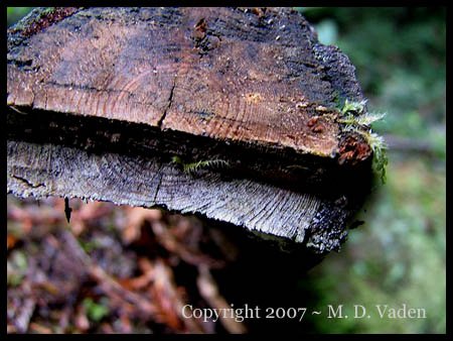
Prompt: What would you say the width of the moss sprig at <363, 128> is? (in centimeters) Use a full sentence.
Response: The physical width of the moss sprig at <363, 128> comes out to 2.4 cm.

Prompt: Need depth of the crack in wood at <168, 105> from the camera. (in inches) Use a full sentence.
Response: The crack in wood at <168, 105> has a depth from the camera of 15.3 in.

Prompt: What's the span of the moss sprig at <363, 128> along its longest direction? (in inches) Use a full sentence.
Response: Along its longest axis, the moss sprig at <363, 128> measures 1.9 in.

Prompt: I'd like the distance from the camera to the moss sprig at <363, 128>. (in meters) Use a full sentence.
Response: The depth of the moss sprig at <363, 128> is 0.390 m.

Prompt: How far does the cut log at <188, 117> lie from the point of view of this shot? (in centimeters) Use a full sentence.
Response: Measured from the camera, the cut log at <188, 117> is 38.7 cm away.

